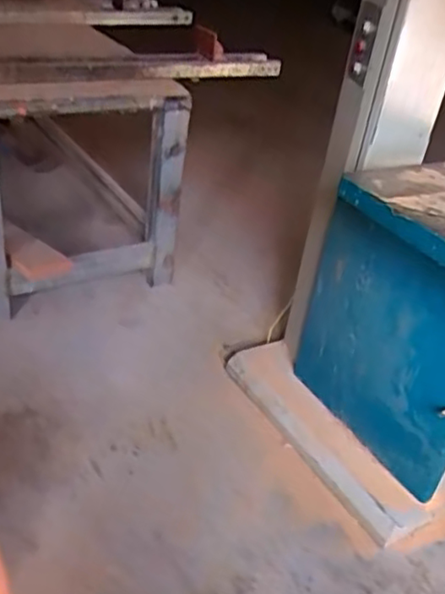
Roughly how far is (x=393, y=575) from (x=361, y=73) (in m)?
1.385

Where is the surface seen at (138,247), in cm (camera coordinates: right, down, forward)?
(-33.7, -19.2, 259.7)

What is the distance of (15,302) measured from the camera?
2266 millimetres

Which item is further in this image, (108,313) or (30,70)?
(108,313)

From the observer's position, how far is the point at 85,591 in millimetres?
1406

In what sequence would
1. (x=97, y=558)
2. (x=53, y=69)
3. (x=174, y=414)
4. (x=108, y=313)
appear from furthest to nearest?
(x=108, y=313) → (x=53, y=69) → (x=174, y=414) → (x=97, y=558)

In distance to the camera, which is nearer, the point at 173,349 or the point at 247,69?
the point at 173,349

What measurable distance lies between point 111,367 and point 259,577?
3.086 feet

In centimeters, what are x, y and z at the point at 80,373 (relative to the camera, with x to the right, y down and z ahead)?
(-47.1, 25.4, 209.5)

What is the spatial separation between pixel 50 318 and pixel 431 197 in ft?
4.736

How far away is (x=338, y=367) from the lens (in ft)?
6.175

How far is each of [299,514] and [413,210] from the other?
0.836m

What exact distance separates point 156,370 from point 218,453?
496 millimetres

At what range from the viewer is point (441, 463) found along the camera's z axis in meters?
1.577

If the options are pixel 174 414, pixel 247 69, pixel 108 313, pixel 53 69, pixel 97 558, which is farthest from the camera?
pixel 247 69

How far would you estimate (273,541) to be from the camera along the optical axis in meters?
1.572

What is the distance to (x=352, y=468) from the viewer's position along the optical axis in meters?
1.765

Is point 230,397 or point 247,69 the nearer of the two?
point 230,397

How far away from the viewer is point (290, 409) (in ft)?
6.392

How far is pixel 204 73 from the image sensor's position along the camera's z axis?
2546 mm

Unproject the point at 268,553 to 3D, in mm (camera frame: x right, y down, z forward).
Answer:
(117, 645, 1542)

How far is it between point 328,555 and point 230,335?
101.7 cm

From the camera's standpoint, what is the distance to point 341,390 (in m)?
1.884
